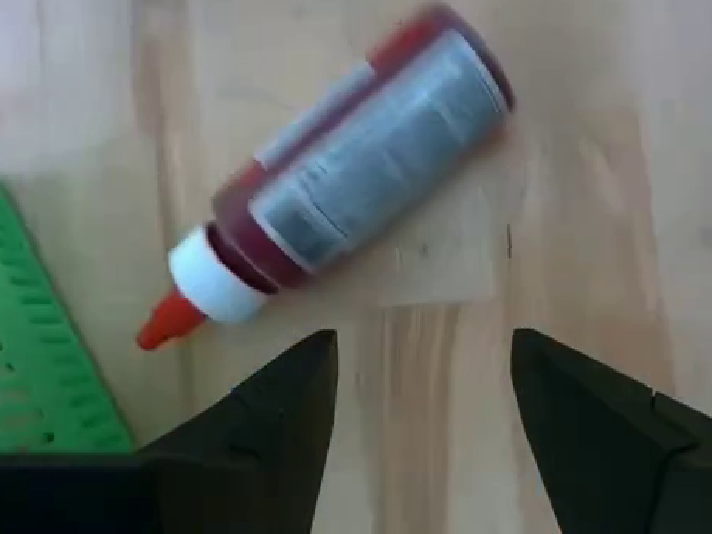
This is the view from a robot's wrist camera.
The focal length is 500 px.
How much is the width of the red bottle at (374,145)?
That'd be about 34 mm.
how long is the red bottle at (374,145) actually, not in the image
close to 123 mm
Which one is farther, camera-wise: the red nozzle cap at (176,319) or the red bottle at (374,145)?
The red nozzle cap lies farther out.
At what distance from the camera does the white cap at (213,287) appear?
I'd say 127 mm.
